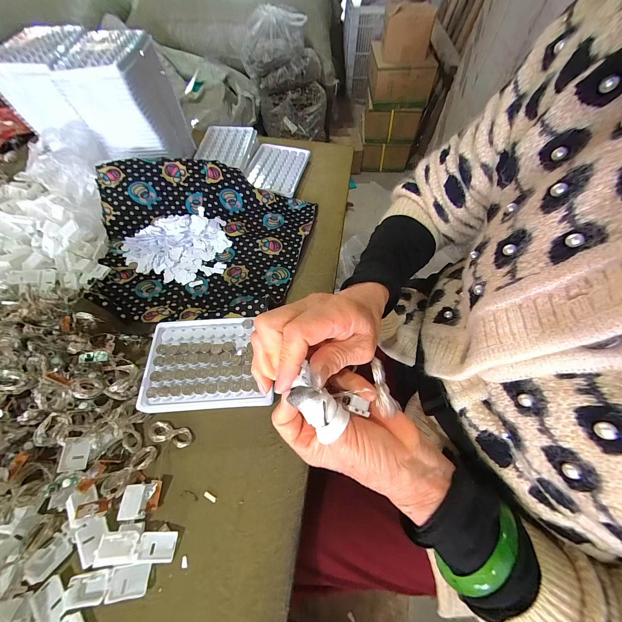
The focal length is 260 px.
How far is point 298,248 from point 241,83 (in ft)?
5.504

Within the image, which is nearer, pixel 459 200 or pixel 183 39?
pixel 459 200

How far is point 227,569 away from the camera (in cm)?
21.1

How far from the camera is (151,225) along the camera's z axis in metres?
0.370

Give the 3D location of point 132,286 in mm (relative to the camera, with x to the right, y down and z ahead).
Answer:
(-233, -32, 341)

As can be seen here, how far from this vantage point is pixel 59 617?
193mm

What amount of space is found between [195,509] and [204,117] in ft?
5.340

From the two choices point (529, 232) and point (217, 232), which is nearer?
point (529, 232)

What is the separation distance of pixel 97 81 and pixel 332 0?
8.271 ft

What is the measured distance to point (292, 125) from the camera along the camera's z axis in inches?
54.00

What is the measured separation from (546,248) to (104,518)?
1.291 ft

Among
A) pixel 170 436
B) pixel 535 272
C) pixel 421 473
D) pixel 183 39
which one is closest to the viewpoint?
pixel 535 272

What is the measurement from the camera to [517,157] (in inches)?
7.85

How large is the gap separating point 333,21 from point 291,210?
253.1cm

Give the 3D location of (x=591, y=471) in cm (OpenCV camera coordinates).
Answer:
(15.1, 8.7, 14.1)

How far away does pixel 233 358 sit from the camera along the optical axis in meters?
0.272

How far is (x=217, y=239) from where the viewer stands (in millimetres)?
378

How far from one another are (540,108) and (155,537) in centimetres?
44.1

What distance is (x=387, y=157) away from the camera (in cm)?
163.3

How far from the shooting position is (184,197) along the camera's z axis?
1.235 ft

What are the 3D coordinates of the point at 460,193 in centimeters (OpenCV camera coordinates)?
(15.4, -12.1, 27.0)

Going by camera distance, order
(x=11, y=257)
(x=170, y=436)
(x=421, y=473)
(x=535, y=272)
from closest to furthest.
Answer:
(x=535, y=272), (x=421, y=473), (x=170, y=436), (x=11, y=257)

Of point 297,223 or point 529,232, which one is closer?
point 529,232
